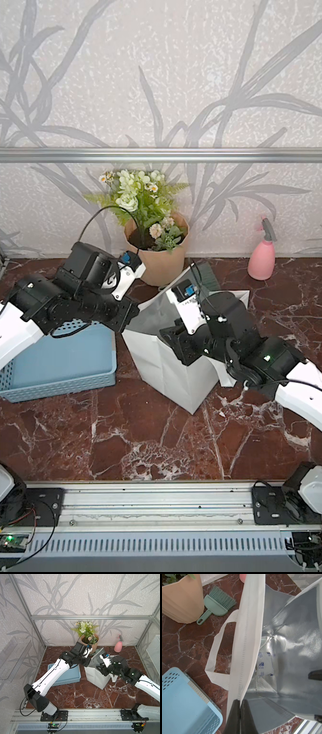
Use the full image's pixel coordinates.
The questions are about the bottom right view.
Q1. Should you shift left or right to be lined up with the ice pack at (265, 664)?
[1] right
[2] left
A1. [1] right

Q2. How far to go forward till I'm level with the ice pack at (265, 664)?
[1] 14.7 cm
[2] 24.0 cm
A2. [2] 24.0 cm

